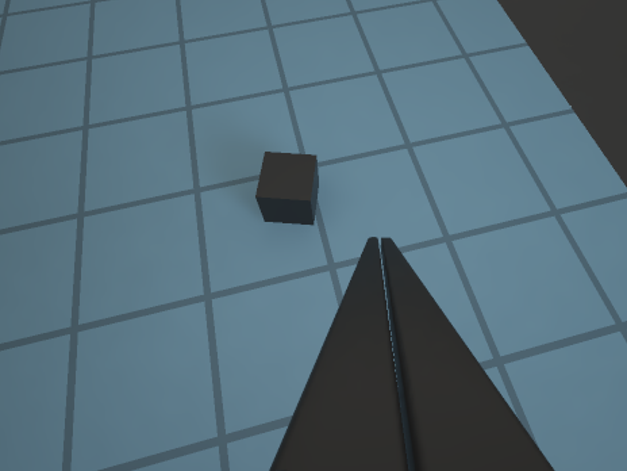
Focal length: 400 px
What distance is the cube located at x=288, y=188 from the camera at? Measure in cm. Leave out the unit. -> 17.5
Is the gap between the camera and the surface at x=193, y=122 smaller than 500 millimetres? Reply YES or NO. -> YES
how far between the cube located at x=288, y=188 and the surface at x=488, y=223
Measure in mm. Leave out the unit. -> 96
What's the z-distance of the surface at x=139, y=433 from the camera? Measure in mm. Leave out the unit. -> 162
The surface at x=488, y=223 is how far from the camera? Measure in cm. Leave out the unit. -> 18.8
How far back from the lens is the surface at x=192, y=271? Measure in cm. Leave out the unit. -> 18.8
